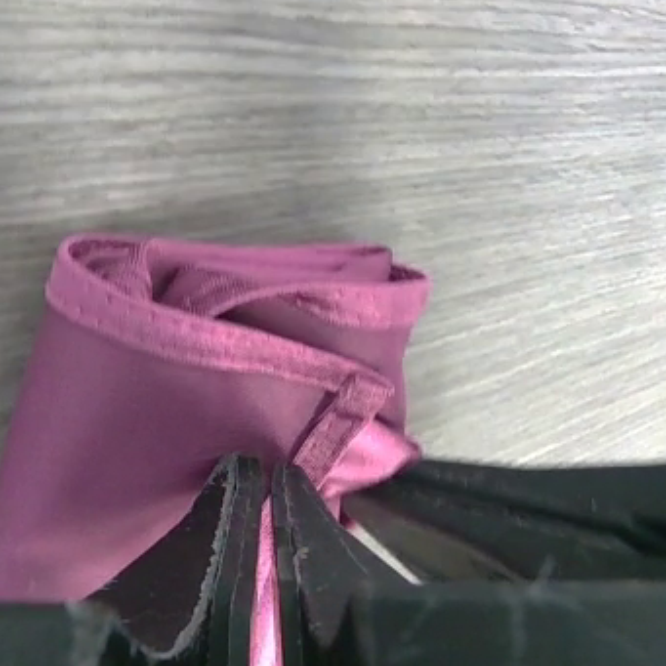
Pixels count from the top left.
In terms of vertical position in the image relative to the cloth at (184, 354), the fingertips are further down.
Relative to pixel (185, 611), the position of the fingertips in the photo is higher.
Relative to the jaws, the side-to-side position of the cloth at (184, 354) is 13 millimeters to the left.
